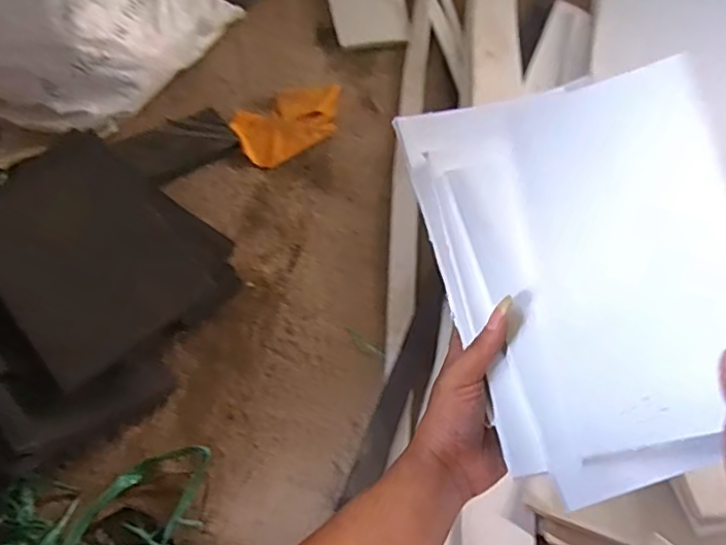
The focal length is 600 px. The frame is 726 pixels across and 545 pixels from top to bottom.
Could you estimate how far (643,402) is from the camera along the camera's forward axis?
16.39 inches

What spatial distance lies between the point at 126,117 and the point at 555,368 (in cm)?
80.1

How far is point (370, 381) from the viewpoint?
77.1cm

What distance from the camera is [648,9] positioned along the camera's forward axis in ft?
4.085

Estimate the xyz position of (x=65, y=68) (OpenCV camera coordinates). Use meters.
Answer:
(-0.427, -0.293, 0.861)

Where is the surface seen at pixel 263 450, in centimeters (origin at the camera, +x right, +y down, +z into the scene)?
(-12.1, 21.6, 72.9)

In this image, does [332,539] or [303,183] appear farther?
[303,183]

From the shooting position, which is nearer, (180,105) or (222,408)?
(222,408)

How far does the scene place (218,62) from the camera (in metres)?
1.073

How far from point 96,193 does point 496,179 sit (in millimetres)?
489

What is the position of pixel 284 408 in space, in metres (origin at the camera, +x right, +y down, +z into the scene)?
(-0.098, 0.171, 0.757)

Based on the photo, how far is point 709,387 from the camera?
40.0 centimetres

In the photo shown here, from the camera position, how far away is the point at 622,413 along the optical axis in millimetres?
419

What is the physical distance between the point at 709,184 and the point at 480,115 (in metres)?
0.179

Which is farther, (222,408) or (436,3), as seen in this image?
(436,3)

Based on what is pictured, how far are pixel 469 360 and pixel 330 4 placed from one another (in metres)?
0.921

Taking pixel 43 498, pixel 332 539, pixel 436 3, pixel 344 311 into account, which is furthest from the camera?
pixel 436 3

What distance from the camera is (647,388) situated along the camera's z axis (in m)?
0.417

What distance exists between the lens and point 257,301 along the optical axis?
83.4cm

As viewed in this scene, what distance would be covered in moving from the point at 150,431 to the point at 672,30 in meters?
1.203

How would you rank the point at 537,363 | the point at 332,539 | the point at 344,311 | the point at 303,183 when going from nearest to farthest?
the point at 332,539 < the point at 537,363 < the point at 344,311 < the point at 303,183

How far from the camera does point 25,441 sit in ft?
2.000

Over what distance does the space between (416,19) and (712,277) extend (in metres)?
0.844
